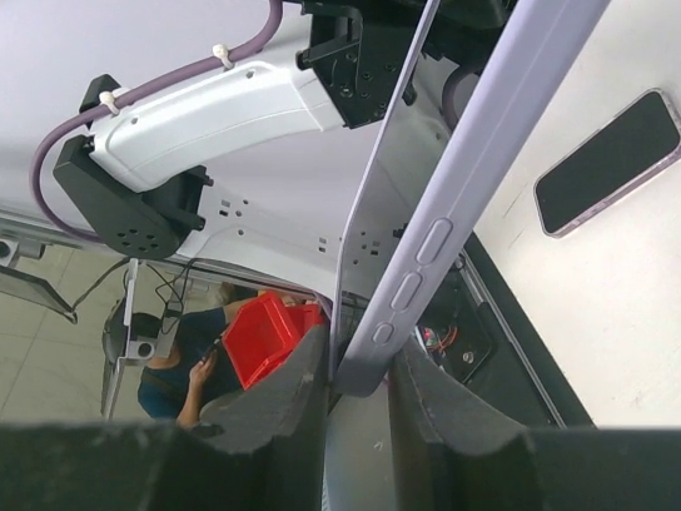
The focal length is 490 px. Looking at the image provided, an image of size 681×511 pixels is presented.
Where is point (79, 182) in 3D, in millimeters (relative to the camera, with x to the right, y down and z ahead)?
(-181, -51, 349)

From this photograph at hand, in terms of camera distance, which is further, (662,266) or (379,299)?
(662,266)

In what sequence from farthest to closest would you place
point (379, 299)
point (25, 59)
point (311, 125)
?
1. point (25, 59)
2. point (311, 125)
3. point (379, 299)

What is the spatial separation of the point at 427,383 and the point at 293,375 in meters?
0.03

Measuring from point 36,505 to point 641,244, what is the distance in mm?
453

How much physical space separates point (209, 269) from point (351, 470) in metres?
0.42

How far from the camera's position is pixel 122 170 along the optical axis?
355 mm

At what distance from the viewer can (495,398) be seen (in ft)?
1.64

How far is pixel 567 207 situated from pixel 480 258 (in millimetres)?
149

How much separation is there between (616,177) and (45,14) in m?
0.69

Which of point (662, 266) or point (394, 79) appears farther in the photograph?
point (662, 266)

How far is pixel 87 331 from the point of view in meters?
3.01

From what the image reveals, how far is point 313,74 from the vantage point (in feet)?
0.92

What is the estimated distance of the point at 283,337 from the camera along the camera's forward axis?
894mm

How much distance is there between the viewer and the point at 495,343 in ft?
1.71

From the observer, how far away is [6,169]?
2.476 feet

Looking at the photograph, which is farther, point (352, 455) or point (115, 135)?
point (352, 455)

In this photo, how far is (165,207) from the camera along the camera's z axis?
1.296 feet

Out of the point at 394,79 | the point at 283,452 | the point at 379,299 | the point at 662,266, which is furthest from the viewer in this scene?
the point at 662,266

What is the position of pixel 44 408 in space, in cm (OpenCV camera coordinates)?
(-156.0, 81.0, 260.2)

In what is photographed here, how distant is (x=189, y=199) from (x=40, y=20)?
418mm

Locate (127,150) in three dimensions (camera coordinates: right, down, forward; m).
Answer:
(-0.145, -0.071, 0.342)

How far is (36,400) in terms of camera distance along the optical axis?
2620mm
